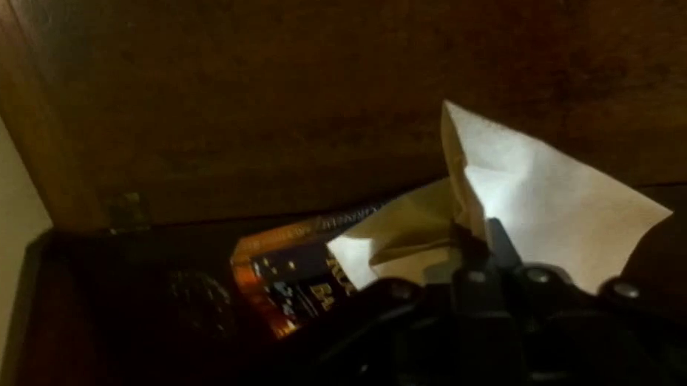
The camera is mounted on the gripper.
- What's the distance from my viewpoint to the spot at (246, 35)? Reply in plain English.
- Around 12.9 inches.
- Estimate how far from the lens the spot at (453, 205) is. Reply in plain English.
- The camera is 6.7 inches from the spot at (453, 205).
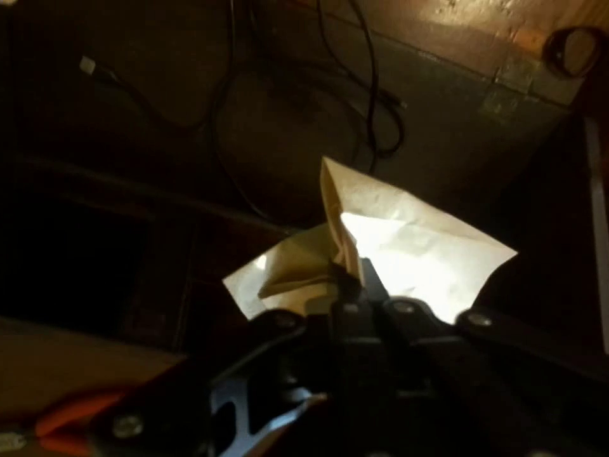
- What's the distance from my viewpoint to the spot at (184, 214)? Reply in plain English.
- Around 20.2 inches.
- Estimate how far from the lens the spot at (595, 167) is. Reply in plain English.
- The camera is 20.2 inches from the spot at (595, 167).
